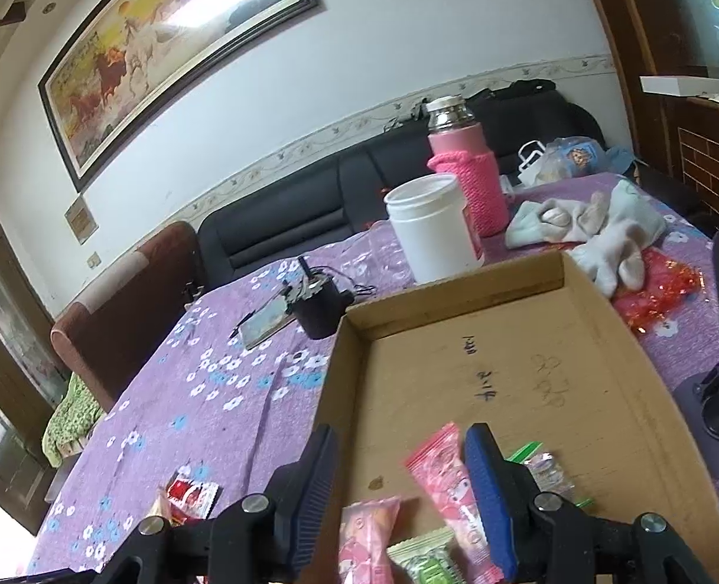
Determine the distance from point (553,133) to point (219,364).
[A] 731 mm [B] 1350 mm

B

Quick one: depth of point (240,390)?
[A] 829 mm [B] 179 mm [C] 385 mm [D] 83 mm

C

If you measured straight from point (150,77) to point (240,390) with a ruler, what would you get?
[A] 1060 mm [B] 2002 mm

B

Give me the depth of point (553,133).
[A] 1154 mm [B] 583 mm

A

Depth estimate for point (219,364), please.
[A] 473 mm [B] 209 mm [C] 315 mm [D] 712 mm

A

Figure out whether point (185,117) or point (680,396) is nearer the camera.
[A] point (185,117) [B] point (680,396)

B

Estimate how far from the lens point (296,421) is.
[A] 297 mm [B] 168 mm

A

